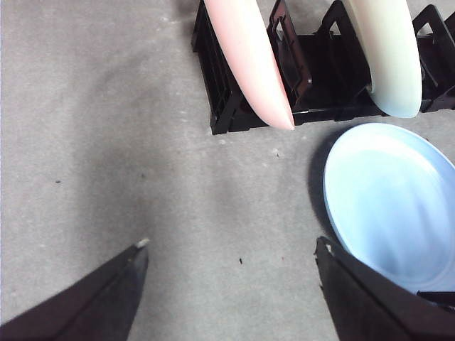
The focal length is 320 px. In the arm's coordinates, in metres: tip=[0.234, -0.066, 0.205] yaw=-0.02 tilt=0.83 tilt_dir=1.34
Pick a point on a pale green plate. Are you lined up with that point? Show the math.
Pale green plate: pixel (387, 50)
Where the gripper would land if lowered straight down: (187, 293)
Offset right in the image ≈ 0.140 m
Offset up in the image ≈ 0.179 m
Image right, in the arm's axes = (cos(yaw), sin(yaw)) = (cos(-0.02), sin(-0.02)) = (1.000, -0.020)
Image up, in the arm's axes = (-sin(yaw), cos(yaw)) = (0.020, 1.000)
Move = offset right × image right + offset up × image up = 0.140 × (1.000, -0.020) + 0.179 × (0.020, 1.000) = (0.144, 0.176) m
Goal = tip + move = (0.234, -0.066) + (0.144, 0.176) = (0.378, 0.110) m
Length of the move = √(0.144² + 0.176²) = 0.227 m
Lined up (within 0.02 m)? 0.227 ≥ 0.02, so no
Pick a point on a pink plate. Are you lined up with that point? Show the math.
Pink plate: pixel (249, 57)
Where the gripper would land if lowered straight down: (187, 293)
Offset right in the image ≈ 0.024 m
Offset up in the image ≈ 0.153 m
Image right, in the arm's axes = (cos(yaw), sin(yaw)) = (cos(-0.02), sin(-0.02)) = (1.000, -0.020)
Image up, in the arm's axes = (-sin(yaw), cos(yaw)) = (0.020, 1.000)
Move = offset right × image right + offset up × image up = 0.024 × (1.000, -0.020) + 0.153 × (0.020, 1.000) = (0.027, 0.153) m
Goal = tip + move = (0.234, -0.066) + (0.027, 0.153) = (0.261, 0.087) m
Length of the move = √(0.027² + 0.153²) = 0.155 m
Lined up (within 0.02 m)? 0.155 ≥ 0.02, so no
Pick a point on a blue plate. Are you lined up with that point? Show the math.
Blue plate: pixel (391, 199)
Where the gripper would land if lowered straight down: (187, 293)
Offset right in the image ≈ 0.232 m
Offset up in the image ≈ 0.107 m
Image right, in the arm's axes = (cos(yaw), sin(yaw)) = (cos(-0.02), sin(-0.02)) = (1.000, -0.020)
Image up, in the arm's axes = (-sin(yaw), cos(yaw)) = (0.020, 1.000)
Move = offset right × image right + offset up × image up = 0.232 × (1.000, -0.020) + 0.107 × (0.020, 1.000) = (0.234, 0.102) m
Goal = tip + move = (0.234, -0.066) + (0.234, 0.102) = (0.468, 0.036) m
Length of the move = √(0.234² + 0.102²) = 0.255 m
Lined up (within 0.02 m)? 0.255 ≥ 0.02, so no
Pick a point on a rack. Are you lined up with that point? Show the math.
Rack: pixel (320, 79)
Where the gripper would land if lowered straight down: (187, 293)
Offset right in the image ≈ 0.142 m
Offset up in the image ≈ 0.242 m
Image right, in the arm's axes = (cos(yaw), sin(yaw)) = (cos(-0.02), sin(-0.02)) = (1.000, -0.020)
Image up, in the arm's axes = (-sin(yaw), cos(yaw)) = (0.020, 1.000)
Move = offset right × image right + offset up × image up = 0.142 × (1.000, -0.020) + 0.242 × (0.020, 1.000) = (0.147, 0.239) m
Goal = tip + move = (0.234, -0.066) + (0.147, 0.239) = (0.381, 0.173) m
Length of the move = √(0.147² + 0.239²) = 0.281 m
Lined up (within 0.02 m)? 0.281 ≥ 0.02, so no
